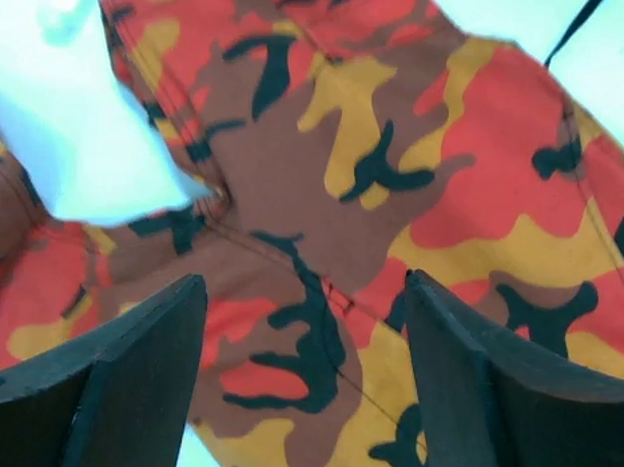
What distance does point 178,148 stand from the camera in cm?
41.1

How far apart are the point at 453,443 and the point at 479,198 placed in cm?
27.4

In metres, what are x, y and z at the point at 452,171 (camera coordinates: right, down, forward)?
(0.093, -0.041, 0.348)

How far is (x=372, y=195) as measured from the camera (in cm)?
37.2

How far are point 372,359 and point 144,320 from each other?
258 mm

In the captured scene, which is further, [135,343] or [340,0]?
[340,0]

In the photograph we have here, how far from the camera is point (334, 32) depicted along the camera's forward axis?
0.414 m

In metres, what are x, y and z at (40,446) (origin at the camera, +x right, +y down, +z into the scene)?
(-0.032, 0.025, 0.062)

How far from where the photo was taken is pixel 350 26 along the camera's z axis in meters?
0.420

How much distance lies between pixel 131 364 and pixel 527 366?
0.064 metres

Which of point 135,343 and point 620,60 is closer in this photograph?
point 135,343

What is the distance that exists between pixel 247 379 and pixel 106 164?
0.780ft

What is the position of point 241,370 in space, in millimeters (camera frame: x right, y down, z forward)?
(-47, 90, 352)

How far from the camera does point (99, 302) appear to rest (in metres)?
0.387

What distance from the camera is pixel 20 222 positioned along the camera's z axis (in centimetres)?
40.6

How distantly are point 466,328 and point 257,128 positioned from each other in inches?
12.45

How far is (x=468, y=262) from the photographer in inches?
13.66

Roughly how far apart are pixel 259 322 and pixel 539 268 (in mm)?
188

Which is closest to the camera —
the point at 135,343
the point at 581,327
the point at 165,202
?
the point at 135,343

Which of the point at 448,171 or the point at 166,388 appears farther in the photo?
the point at 448,171

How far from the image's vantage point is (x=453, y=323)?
101mm

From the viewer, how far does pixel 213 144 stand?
1.288ft

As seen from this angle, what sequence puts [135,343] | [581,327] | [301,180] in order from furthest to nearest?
1. [301,180]
2. [581,327]
3. [135,343]
